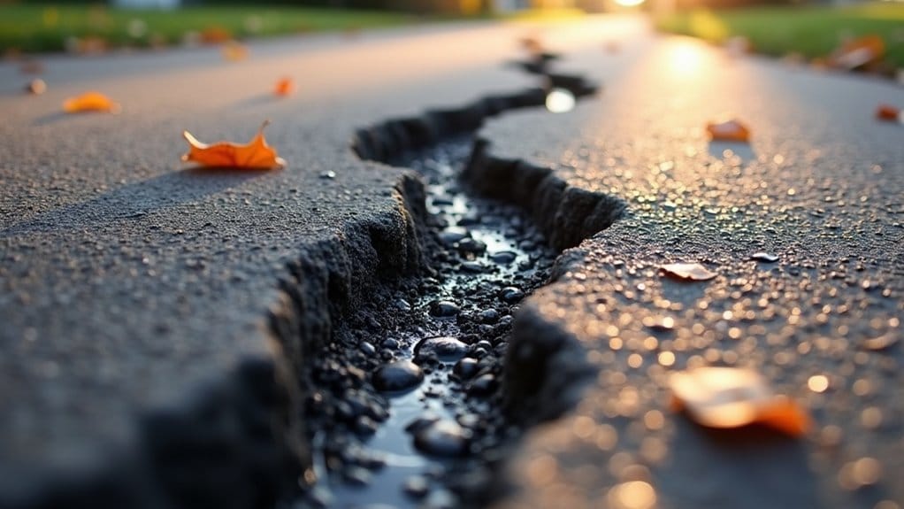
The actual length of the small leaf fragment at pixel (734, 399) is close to 4.0 cm.
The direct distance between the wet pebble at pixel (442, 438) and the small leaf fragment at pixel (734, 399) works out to 9.1 cm.
